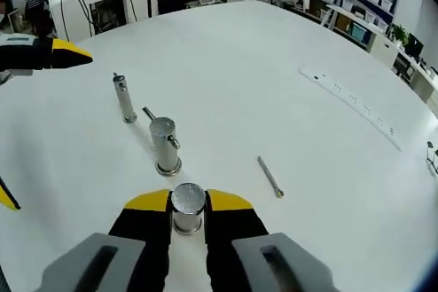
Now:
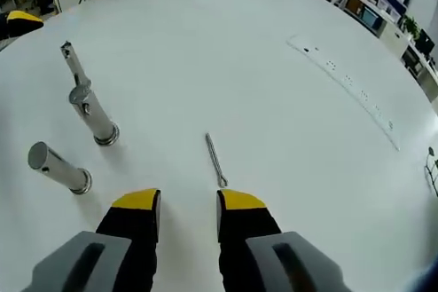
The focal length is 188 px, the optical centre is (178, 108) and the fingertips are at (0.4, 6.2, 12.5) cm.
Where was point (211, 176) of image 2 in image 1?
[268, 190]
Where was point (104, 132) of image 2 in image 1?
[169, 164]
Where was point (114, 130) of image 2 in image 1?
[178, 163]
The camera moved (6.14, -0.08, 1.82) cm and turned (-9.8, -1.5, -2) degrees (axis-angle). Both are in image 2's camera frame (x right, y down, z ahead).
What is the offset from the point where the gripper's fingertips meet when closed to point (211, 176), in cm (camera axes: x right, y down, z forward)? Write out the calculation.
Match in image 1: (268, 190)
Lens distortion: too large to triangulate
Depth by eye ≈ 15.1 cm
Right of the camera ≈ 2.9 cm
Down from the camera ≈ 5.8 cm
From the fingertips = (right, down, depth) - fingertips = (2.9, 5.8, 15.1) - (0.4, 6.2, 12.5) = (2.5, -0.4, 2.6) cm
Between the fingers? no
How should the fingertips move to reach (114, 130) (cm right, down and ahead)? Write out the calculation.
Match in image 1: (178, 163)
Lens distortion: small
Corrected for the turn = (178, 163) rotated by (9.8, 1.5, 2) degrees = (182, 130)
Parallax in x = 182 - 114 = 68 px
Pixels from centre = 182 - 178 = 4 px
Depth = (focal length · move right - pixels from centre · move ahead) / parallax = (188 · 6.14 - 4 · 1.82) / 68 = (1154.32 - 7.28) / 68 = 1147.04 / 68 = 16.9 cm
Right of the camera ≈ -5.9 cm
Down from the camera ≈ 2.1 cm
From the fingertips = (right, down, depth) - fingertips = (-5.9, 2.1, 16.9) - (0.4, 6.2, 12.5) = (-6.3, -4.1, 4.4) cm
Between the fingers? no
